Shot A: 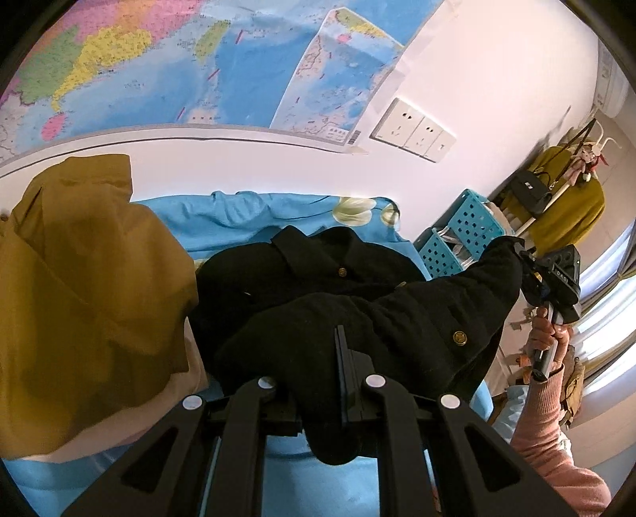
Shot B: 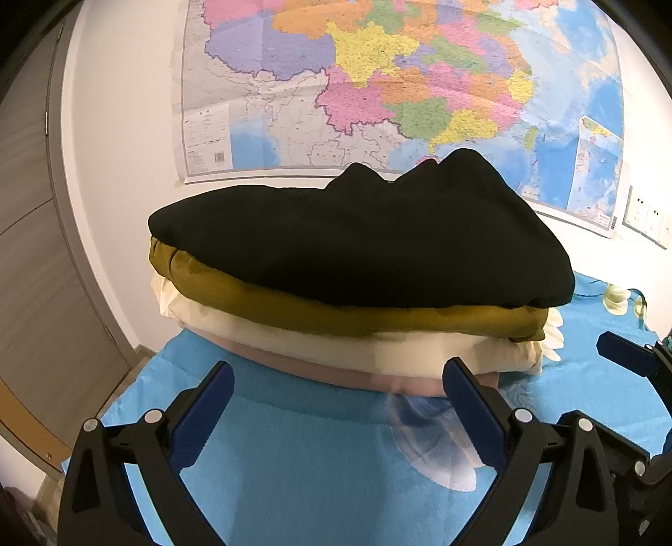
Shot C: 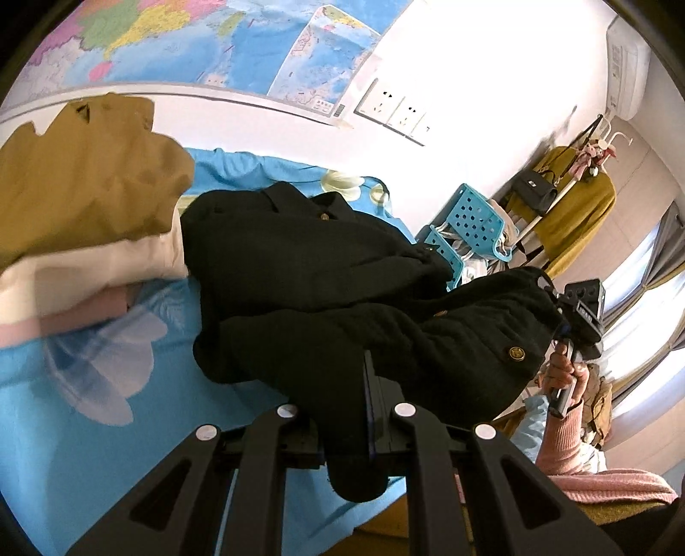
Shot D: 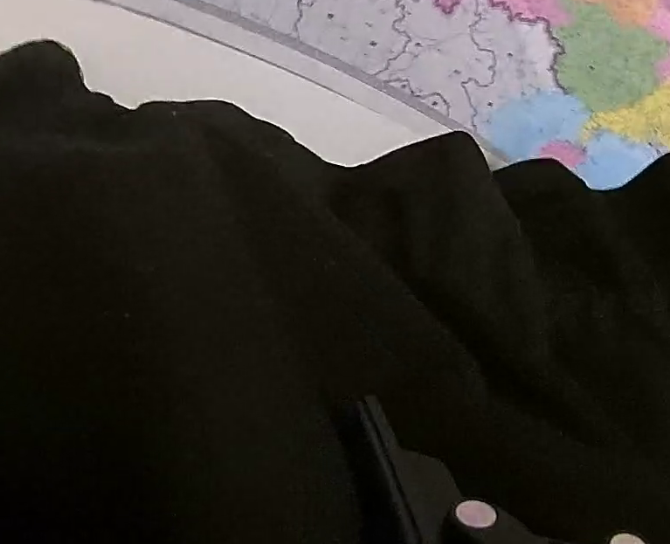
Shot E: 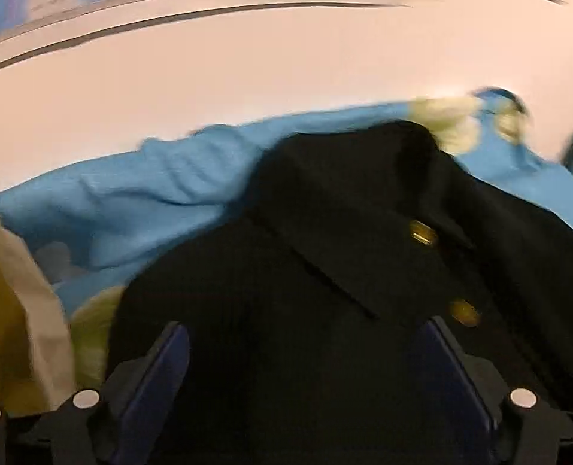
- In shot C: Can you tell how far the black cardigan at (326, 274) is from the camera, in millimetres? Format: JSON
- {"value_mm": 308}
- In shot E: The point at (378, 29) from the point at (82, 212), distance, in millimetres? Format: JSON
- {"value_mm": 236}
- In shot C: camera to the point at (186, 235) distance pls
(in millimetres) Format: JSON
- {"value_mm": 266}
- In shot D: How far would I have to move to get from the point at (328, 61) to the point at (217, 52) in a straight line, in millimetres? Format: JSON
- {"value_mm": 61}
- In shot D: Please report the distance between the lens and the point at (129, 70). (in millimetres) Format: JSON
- {"value_mm": 263}
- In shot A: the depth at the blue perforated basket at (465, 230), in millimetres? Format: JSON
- {"value_mm": 800}
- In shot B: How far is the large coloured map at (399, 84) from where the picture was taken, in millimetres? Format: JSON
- {"value_mm": 296}
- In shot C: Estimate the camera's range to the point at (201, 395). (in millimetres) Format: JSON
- {"value_mm": 194}
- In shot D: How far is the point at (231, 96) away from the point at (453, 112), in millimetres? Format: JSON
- {"value_mm": 133}
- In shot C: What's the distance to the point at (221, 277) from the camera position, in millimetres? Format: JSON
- {"value_mm": 245}
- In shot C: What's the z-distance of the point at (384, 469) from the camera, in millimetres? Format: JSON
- {"value_mm": 66}
